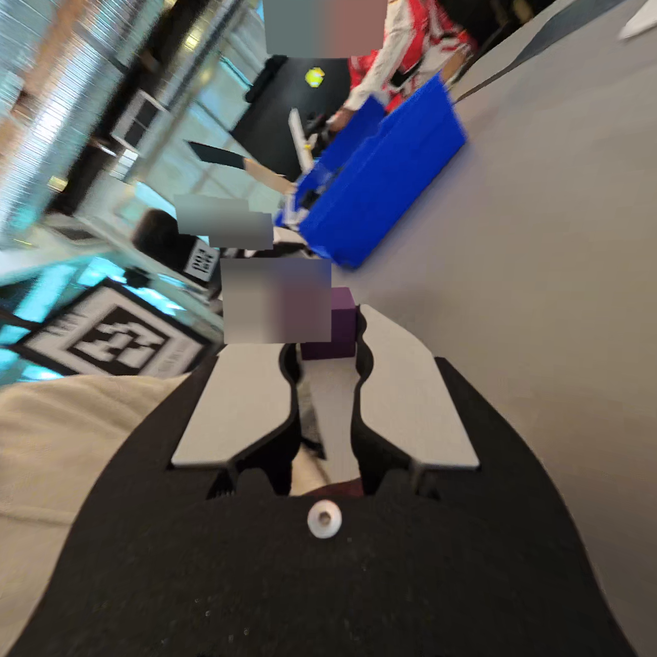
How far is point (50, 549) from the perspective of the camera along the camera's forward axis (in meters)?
0.22

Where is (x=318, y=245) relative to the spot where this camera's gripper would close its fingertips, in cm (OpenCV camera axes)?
(-1.6, -12.2, 29.5)

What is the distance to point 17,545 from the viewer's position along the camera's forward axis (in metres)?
0.21

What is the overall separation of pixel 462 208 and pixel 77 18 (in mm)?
3697

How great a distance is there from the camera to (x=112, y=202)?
4253mm

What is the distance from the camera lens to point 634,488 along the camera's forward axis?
105 millimetres

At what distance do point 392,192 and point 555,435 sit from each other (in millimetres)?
396

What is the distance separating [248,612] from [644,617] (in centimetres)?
13.3

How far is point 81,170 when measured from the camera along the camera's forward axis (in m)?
3.84

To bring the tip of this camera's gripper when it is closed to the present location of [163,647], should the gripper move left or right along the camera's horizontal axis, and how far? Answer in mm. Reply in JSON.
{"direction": "left", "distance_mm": 21}

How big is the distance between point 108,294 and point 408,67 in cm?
132.3

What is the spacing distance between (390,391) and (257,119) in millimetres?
4323

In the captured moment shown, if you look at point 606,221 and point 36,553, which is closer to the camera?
point 606,221

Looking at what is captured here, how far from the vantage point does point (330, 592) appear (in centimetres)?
4.1

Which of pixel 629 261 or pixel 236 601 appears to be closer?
pixel 236 601

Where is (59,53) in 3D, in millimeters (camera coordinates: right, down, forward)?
(-2176, -2223, 2231)

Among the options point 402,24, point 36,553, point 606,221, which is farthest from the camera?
point 402,24

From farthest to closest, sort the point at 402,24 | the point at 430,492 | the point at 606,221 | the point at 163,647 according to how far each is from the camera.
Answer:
the point at 402,24 → the point at 606,221 → the point at 430,492 → the point at 163,647

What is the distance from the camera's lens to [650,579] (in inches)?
3.60

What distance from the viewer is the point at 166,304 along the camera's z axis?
4.60 m

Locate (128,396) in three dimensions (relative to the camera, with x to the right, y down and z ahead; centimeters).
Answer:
(-26.8, 9.1, 37.0)

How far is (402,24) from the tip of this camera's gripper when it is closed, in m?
1.31

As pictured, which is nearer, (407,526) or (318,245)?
(407,526)

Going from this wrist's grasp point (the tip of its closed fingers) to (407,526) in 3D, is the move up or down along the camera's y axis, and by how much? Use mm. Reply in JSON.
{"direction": "down", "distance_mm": 44}

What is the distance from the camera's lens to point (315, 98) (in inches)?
133.02

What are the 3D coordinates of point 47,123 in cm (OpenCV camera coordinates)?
(-246.5, -180.0, 241.4)

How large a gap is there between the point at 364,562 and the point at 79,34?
385.5 cm
